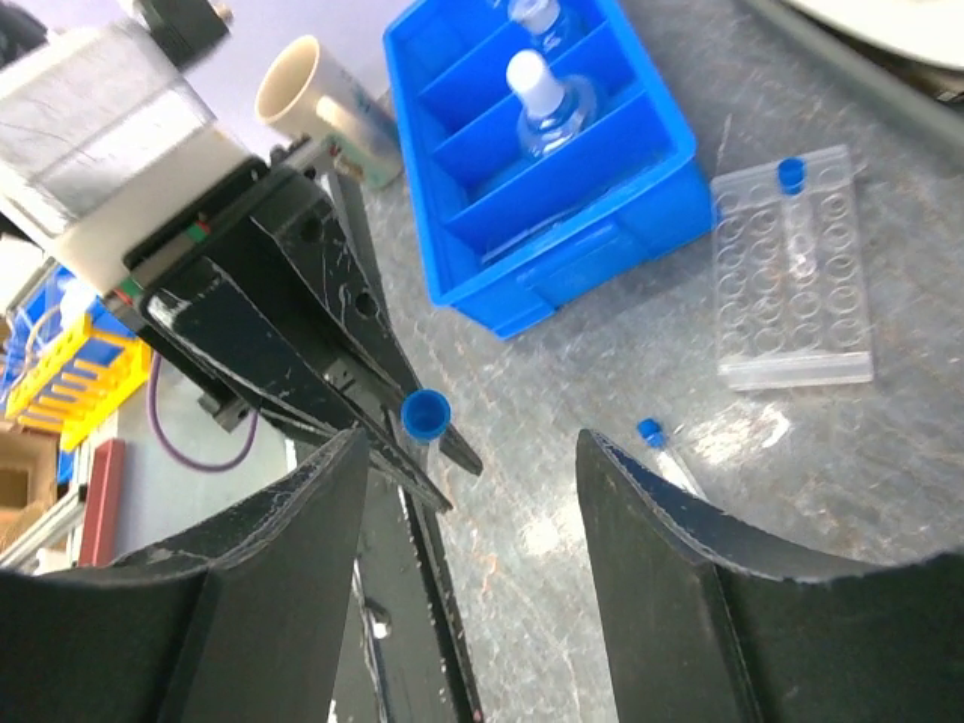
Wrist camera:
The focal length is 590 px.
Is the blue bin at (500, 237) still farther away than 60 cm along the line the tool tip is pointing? no
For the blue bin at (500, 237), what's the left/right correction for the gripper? Close to 2.2 cm to the right.
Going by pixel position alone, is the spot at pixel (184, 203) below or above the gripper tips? In the photo, the spot at pixel (184, 203) is above the gripper tips.
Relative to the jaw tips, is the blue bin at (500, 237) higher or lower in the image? The blue bin at (500, 237) is higher in the image.
